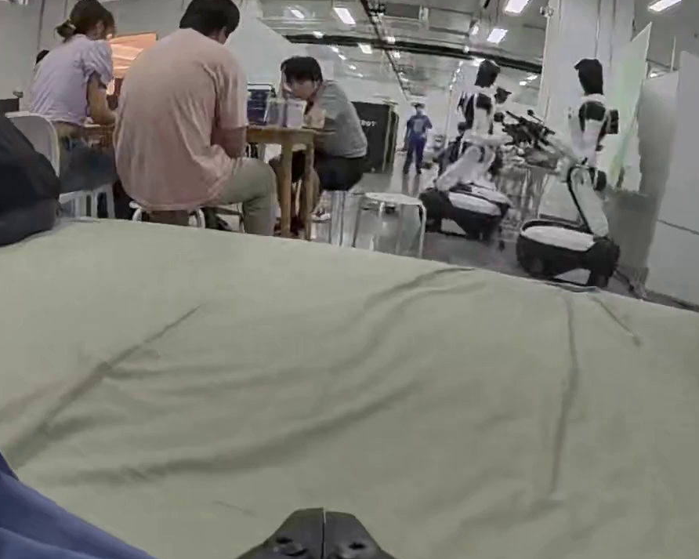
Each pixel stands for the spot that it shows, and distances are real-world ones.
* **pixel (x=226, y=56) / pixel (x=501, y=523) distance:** 1.59 m.
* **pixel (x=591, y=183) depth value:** 2.73 m.
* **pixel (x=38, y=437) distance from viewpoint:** 0.31 m.
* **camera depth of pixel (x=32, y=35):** 5.42 m.
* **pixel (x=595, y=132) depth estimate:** 2.50 m.
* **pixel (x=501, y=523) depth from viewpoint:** 0.31 m.
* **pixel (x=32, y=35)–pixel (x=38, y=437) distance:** 8.22 m.
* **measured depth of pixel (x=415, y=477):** 0.35 m.
